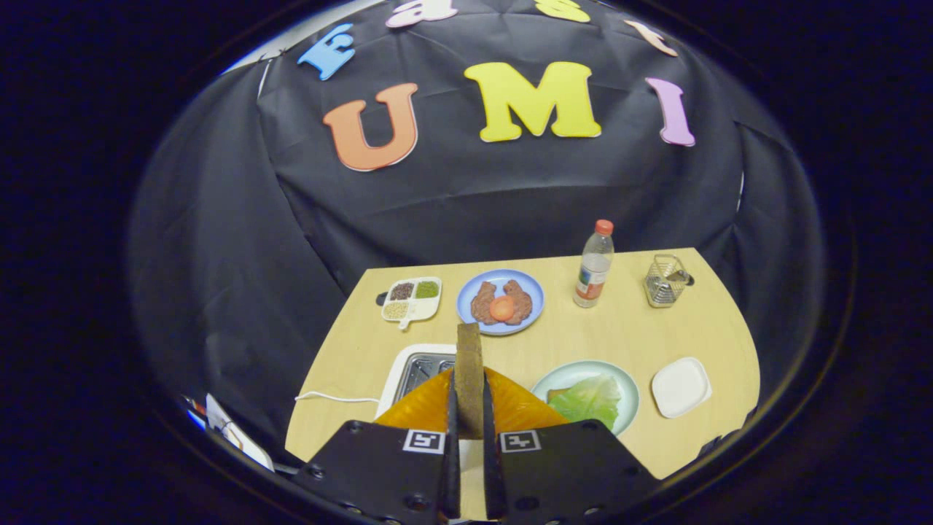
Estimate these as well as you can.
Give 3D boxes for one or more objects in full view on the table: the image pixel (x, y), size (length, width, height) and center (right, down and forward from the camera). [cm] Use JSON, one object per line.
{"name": "white divided seasoning tray", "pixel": [401, 305], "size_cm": [17.0, 14.7, 2.6], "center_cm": [-13.9, 11.8, 59.2]}

